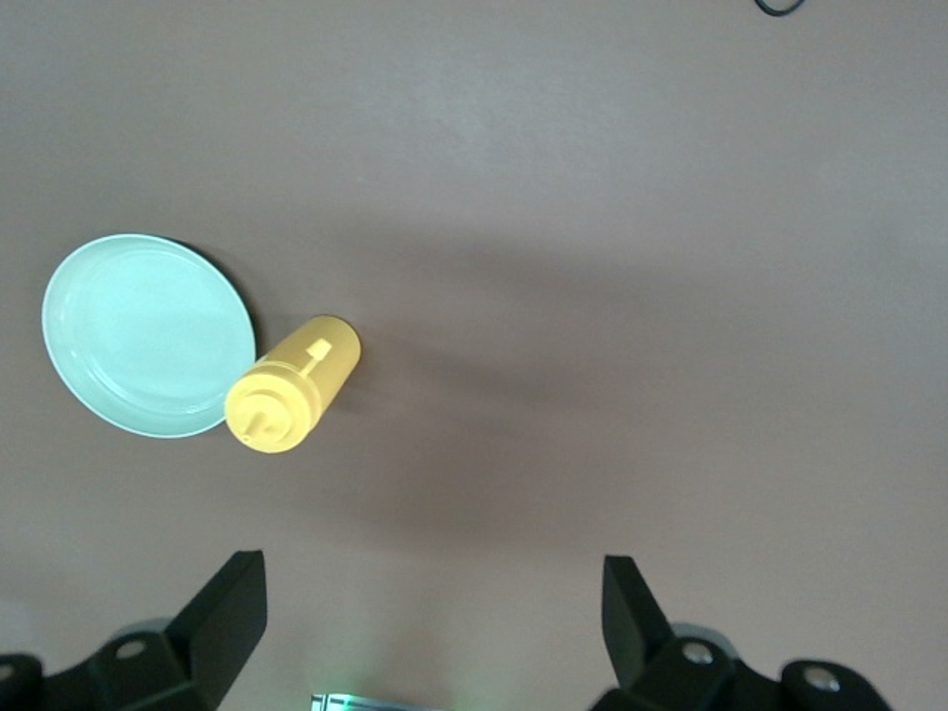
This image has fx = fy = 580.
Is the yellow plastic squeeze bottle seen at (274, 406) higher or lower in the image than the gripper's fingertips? higher
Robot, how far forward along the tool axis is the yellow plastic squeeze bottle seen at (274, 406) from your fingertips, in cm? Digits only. 23.0
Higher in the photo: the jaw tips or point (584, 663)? the jaw tips
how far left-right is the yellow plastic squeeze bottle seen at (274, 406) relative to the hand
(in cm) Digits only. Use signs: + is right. -12.6
